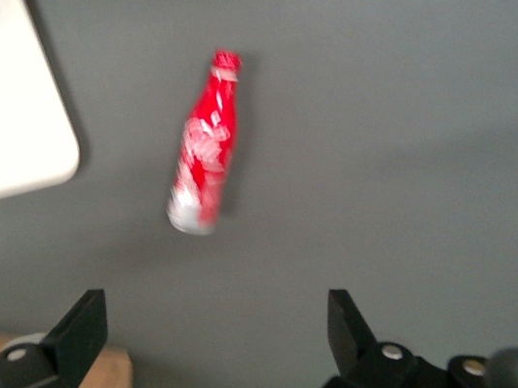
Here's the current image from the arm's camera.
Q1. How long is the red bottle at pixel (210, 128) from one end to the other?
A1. About 20.0 cm.

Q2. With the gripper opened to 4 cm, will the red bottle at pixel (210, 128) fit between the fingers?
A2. No.

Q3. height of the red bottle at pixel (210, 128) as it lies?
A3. About 3.7 cm.

